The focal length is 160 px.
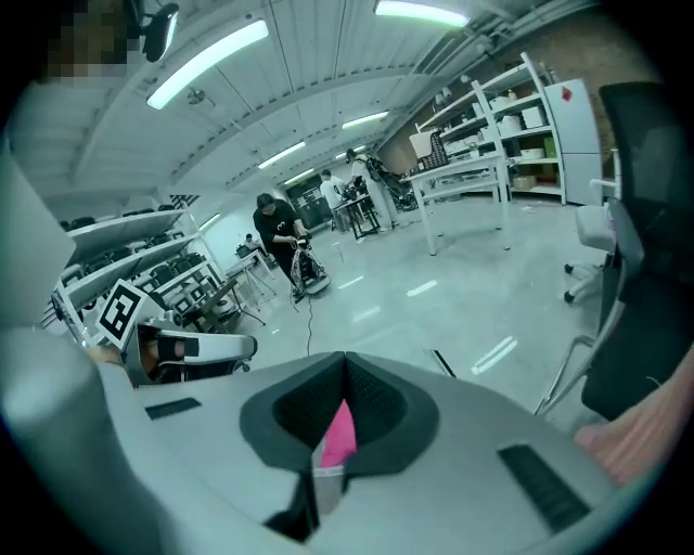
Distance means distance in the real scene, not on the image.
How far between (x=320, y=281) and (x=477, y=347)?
5.570ft

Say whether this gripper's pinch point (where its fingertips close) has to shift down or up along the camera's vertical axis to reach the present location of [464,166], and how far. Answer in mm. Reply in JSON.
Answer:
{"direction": "up", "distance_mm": 872}

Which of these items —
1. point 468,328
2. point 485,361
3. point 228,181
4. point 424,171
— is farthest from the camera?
point 228,181

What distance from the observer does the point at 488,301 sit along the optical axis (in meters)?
0.811

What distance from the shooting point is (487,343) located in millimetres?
625

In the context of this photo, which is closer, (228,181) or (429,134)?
(429,134)

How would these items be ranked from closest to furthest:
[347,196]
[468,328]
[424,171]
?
[468,328] → [424,171] → [347,196]

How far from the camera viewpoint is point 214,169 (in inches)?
103.75

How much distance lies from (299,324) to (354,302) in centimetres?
56.9

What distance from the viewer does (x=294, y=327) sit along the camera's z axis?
1.488 meters

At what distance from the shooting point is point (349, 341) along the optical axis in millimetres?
1064

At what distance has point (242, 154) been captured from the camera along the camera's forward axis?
280.0cm

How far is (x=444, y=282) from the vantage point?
115.4 centimetres

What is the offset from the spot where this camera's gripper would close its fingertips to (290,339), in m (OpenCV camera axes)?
(-0.512, 0.533, 1.241)

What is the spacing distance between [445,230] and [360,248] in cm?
134.1

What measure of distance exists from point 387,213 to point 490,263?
6.674 ft

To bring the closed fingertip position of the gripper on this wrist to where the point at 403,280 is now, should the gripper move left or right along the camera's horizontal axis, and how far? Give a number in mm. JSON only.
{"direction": "right", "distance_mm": 503}

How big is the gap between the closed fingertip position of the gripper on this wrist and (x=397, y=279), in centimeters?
145.5

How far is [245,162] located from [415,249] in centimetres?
436.9

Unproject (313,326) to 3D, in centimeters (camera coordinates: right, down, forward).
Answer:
(-30.3, 46.5, 137.7)

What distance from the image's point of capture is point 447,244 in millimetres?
1618

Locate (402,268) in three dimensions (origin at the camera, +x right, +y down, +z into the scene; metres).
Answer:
(0.548, -0.056, 1.607)

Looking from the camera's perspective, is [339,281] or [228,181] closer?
[339,281]

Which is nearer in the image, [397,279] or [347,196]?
[397,279]

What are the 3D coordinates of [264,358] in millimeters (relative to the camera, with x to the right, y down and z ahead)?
(-742, 743, 1252)

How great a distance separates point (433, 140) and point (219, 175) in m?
4.457

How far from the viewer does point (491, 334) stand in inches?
25.42
